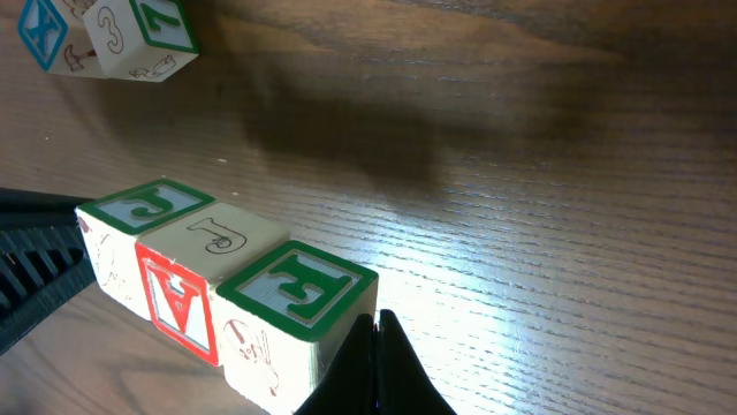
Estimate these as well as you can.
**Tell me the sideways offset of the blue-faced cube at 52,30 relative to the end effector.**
Roughly 146 mm left for the blue-faced cube at 52,30.

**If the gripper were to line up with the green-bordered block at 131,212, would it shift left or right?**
I'm going with left.

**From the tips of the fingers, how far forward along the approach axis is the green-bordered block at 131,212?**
I'd say 27 mm.

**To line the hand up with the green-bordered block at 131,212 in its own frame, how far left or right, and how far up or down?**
Aligning the claw with the green-bordered block at 131,212 in gripper coordinates takes 70 mm left and 23 mm up.

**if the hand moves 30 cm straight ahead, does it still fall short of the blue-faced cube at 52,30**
no

